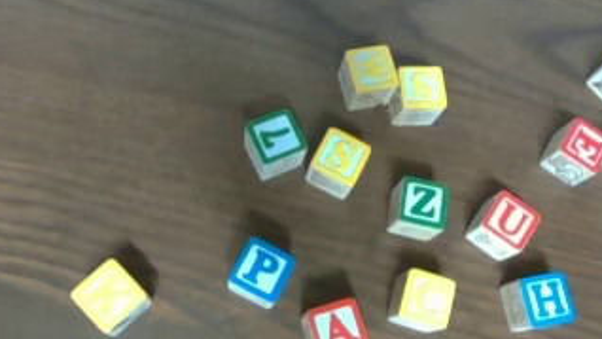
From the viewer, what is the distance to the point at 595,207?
0.425m

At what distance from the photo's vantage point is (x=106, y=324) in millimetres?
333

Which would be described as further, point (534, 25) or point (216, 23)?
point (534, 25)

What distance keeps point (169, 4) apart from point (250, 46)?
0.211ft

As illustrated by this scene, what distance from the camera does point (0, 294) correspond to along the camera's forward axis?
0.359 meters

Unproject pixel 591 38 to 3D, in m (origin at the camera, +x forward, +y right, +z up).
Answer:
(0.472, 0.224, 0.101)

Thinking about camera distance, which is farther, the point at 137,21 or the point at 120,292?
the point at 137,21

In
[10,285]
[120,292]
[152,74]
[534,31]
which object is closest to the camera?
[120,292]

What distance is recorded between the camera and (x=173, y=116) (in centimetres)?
40.9

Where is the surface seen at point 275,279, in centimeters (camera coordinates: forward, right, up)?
(35.2, -1.5, -6.3)

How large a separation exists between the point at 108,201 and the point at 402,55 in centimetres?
22.6

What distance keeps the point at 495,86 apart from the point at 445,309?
0.583 ft

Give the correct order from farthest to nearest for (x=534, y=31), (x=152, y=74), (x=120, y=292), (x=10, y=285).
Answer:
(x=534, y=31)
(x=152, y=74)
(x=10, y=285)
(x=120, y=292)

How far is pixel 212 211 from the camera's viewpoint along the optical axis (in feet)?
1.284

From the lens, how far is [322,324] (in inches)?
13.64

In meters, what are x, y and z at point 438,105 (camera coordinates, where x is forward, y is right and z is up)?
(0.402, 0.090, 0.042)

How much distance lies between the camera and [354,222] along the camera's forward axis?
1.313 ft

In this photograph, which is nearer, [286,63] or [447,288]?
[447,288]

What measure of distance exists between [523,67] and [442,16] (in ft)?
0.234

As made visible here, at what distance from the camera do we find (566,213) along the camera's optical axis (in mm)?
421

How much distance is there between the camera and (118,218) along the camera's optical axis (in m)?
0.382

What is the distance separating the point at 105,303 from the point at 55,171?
0.100 meters

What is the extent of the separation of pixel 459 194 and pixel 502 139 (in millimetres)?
55
